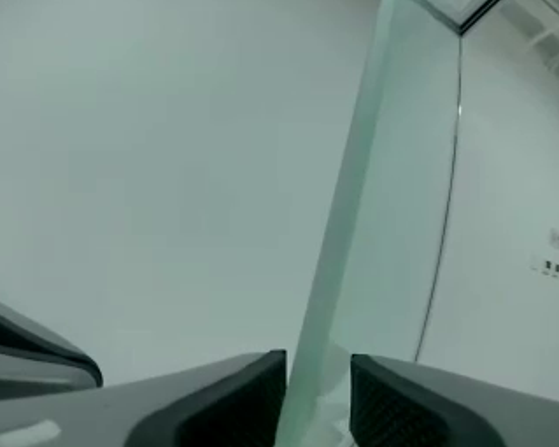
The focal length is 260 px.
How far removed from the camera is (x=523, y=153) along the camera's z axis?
114.0 centimetres

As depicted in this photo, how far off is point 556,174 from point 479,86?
838mm

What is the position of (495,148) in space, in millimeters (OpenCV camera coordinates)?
(1137, -419, 1111)

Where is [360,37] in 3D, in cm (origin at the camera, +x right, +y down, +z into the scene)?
(35.3, -88.4, 106.7)

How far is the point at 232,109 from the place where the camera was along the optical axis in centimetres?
96.9

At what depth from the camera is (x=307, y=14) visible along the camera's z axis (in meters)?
1.05

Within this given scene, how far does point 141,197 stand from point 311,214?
61.5cm

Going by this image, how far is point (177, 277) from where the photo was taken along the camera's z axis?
90.3 centimetres

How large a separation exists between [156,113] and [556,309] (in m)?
2.42

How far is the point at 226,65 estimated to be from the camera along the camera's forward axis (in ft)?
3.23

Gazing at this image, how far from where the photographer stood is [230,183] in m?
0.94

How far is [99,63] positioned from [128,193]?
23.14 inches

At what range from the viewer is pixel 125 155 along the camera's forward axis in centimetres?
91.9

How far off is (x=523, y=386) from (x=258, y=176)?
1.91 meters

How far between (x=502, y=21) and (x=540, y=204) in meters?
1.39

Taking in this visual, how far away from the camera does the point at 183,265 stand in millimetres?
908

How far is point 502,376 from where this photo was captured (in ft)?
3.33

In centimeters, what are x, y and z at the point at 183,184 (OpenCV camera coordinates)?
(-34.3, -13.6, 93.0)
